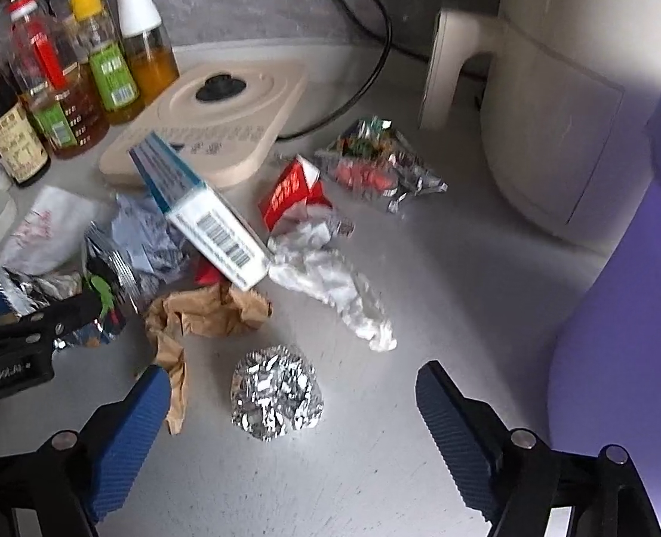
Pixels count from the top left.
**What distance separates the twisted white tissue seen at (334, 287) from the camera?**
185 mm

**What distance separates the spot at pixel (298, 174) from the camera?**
255 mm

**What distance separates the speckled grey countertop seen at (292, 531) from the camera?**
148 mm

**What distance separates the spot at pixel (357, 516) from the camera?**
152 mm

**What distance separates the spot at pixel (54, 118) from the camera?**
303 mm

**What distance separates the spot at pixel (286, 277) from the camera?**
182 mm

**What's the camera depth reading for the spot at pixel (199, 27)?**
379 mm

